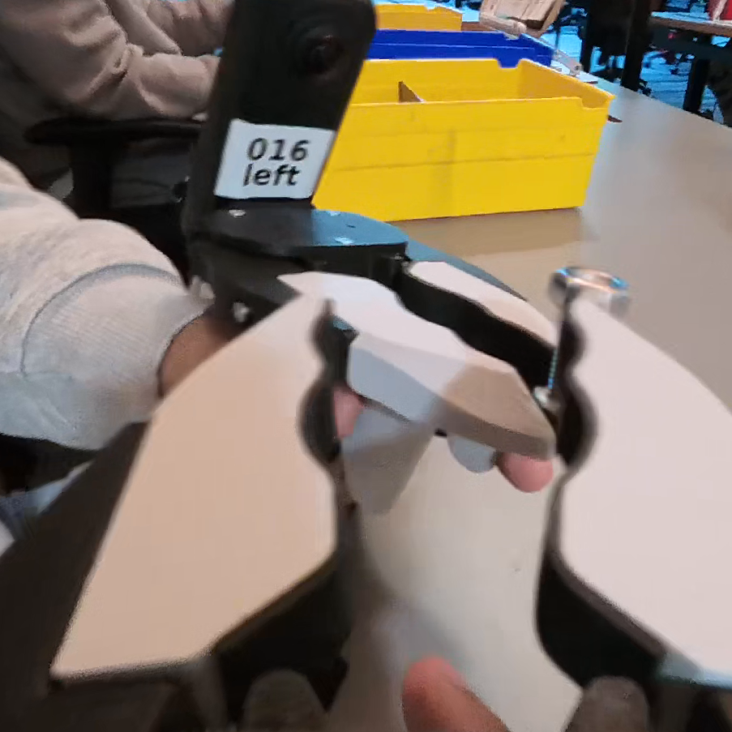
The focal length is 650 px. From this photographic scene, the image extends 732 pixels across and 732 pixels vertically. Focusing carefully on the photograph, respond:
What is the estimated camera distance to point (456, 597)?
245mm

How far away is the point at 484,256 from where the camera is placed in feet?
1.653

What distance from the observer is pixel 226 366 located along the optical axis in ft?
0.357

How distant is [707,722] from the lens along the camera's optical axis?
6.1 cm

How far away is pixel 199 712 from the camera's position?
0.068m

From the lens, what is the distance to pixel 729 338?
0.389m

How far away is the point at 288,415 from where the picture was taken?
9.8 centimetres

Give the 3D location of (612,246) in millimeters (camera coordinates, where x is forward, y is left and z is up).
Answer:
(516, -208, 101)

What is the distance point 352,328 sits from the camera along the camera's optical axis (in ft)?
0.547

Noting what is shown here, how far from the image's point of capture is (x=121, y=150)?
1029 millimetres
